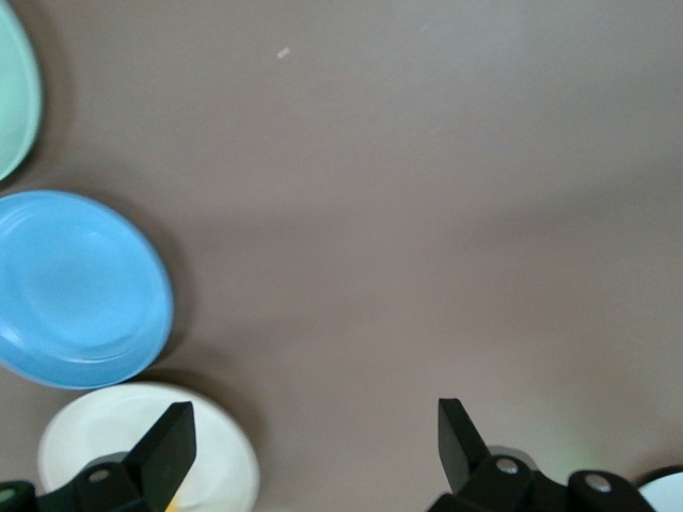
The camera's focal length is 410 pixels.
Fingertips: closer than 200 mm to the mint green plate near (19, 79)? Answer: no
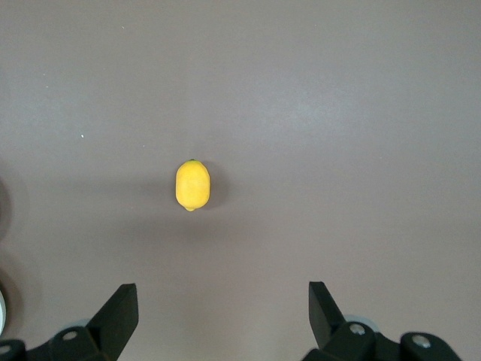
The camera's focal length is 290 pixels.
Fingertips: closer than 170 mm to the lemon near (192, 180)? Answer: no
